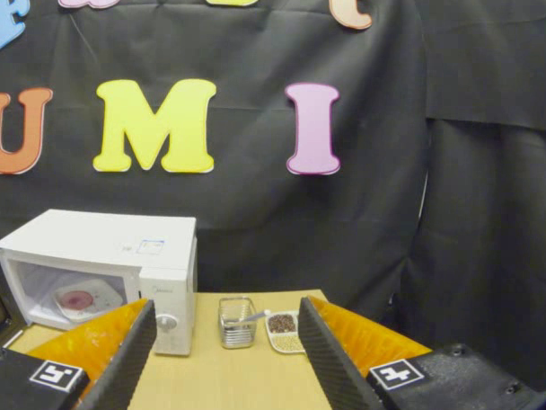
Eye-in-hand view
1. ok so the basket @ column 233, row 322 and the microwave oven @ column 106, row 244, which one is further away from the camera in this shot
The basket.
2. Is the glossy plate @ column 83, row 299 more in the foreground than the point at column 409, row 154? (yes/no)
Yes.
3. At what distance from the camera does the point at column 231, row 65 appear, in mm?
762 mm.
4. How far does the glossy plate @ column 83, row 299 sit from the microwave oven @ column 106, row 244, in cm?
18.0 cm.
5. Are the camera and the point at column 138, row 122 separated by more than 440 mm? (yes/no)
Yes.
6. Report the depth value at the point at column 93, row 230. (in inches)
22.3 in.
